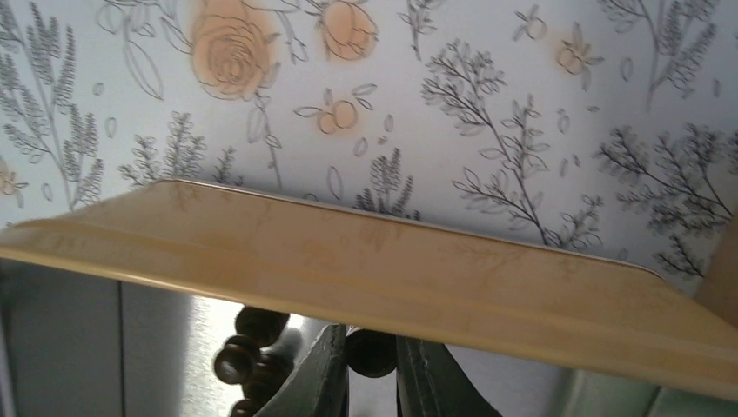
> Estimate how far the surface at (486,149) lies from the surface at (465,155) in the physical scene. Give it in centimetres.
0.7 centimetres
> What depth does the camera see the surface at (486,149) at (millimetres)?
122 millimetres
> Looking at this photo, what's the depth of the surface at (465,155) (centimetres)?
12.3 centimetres
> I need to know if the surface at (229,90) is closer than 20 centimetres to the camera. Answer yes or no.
yes
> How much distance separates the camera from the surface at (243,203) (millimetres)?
122 millimetres
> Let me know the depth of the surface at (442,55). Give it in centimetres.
11.7 centimetres
